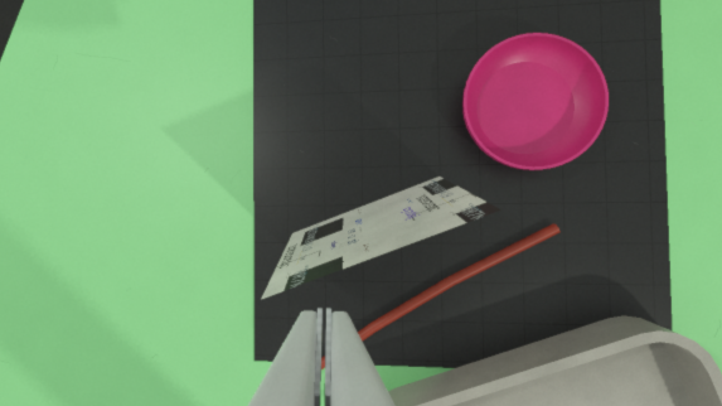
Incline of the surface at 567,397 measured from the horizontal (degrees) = 0
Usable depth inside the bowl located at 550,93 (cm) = 1.8
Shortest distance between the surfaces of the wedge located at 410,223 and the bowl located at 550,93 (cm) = 3.0
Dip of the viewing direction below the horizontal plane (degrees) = 87
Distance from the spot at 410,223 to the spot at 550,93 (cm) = 15.4
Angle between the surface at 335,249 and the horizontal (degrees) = 78
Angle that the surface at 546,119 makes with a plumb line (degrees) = 90
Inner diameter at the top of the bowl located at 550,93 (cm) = 8.4
